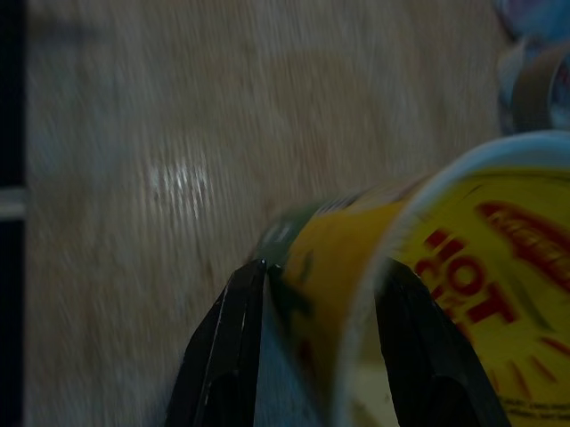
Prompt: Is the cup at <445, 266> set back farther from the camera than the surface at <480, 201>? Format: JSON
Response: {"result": true}

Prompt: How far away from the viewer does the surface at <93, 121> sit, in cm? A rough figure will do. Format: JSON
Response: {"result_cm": 16}

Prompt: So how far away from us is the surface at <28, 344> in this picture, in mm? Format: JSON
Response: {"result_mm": 129}

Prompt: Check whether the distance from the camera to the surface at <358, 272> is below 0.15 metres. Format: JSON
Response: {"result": true}

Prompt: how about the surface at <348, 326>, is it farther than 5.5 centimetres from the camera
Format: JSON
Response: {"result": true}

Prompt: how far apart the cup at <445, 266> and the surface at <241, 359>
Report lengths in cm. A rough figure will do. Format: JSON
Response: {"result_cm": 10}

